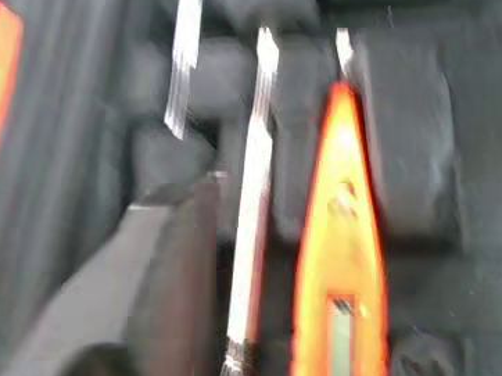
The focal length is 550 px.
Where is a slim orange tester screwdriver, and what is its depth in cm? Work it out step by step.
Location: (339, 315)
Edge pixels: (297, 275), (383, 279)
Span in the image = √((383 − 297)² + (279 − 275)²) = 86 px
Actual span ≈ 1.7 cm
Distance = focal length × actual span ÷ span in the image = 550 × 1.7 ÷ 86 = 10.9 cm
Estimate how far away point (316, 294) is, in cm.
10.5
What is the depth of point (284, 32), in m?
0.147
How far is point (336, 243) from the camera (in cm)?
10.9
